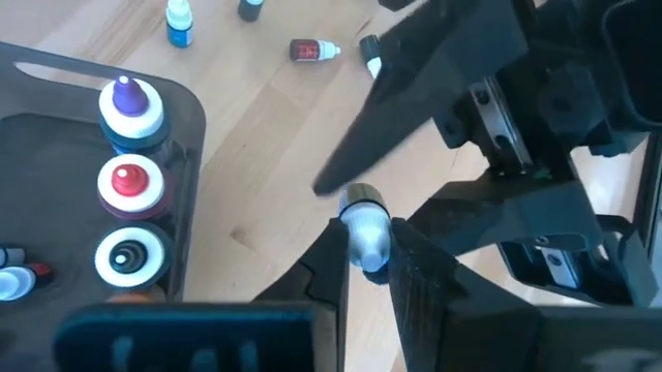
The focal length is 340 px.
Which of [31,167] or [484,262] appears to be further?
[484,262]

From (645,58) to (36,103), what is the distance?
326mm

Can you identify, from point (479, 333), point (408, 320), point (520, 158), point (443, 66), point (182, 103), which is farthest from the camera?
point (182, 103)

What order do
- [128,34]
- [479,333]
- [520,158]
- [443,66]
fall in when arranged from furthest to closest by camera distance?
[128,34] → [520,158] → [443,66] → [479,333]

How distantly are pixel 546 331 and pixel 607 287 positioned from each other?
0.501 ft

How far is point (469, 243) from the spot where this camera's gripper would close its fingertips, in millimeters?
42

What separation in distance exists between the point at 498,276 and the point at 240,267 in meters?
0.28

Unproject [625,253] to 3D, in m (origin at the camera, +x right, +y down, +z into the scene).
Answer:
(0.122, 0.028, 0.138)

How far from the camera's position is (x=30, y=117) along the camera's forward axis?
224 millimetres

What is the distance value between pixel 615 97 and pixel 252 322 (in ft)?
0.49

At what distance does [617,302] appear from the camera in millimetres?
148

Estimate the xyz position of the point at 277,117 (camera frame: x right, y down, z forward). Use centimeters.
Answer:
(-4.6, -6.0, 29.8)

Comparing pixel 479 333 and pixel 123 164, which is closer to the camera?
pixel 479 333

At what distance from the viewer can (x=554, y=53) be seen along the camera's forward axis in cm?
12.3

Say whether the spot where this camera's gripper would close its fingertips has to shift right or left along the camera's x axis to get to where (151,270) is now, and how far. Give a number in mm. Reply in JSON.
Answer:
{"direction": "left", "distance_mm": 92}

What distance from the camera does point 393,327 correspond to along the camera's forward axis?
12.22 inches

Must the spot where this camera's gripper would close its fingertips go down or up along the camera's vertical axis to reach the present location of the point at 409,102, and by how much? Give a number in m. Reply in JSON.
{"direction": "up", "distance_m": 0.047}

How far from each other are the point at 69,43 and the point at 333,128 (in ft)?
0.70

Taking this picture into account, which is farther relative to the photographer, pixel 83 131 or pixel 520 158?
pixel 83 131

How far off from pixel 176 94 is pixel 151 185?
58 mm

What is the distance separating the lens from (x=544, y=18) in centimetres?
12.1

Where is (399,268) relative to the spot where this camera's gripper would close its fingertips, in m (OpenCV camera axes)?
(0.007, 0.002, -0.025)

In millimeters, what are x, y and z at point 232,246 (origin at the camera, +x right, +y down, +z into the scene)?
(-77, 48, 264)

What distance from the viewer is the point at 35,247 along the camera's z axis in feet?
0.70

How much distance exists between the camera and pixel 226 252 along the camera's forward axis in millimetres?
262

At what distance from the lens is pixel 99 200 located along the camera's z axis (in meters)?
0.23

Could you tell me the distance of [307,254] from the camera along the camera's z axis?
0.08m
